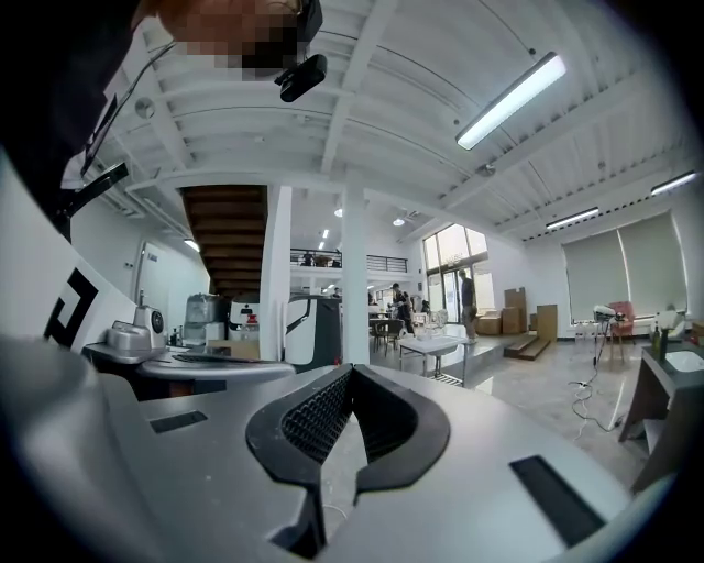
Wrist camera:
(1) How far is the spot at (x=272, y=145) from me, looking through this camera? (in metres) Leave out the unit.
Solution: 1.352
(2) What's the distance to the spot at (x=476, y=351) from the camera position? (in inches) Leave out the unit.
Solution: 96.7
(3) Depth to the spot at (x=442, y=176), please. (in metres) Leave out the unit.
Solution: 1.808
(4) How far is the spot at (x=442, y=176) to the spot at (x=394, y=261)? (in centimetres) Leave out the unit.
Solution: 407.0
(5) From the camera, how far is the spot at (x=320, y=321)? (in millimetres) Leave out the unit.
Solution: 1855
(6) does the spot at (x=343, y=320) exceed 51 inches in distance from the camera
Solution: Yes
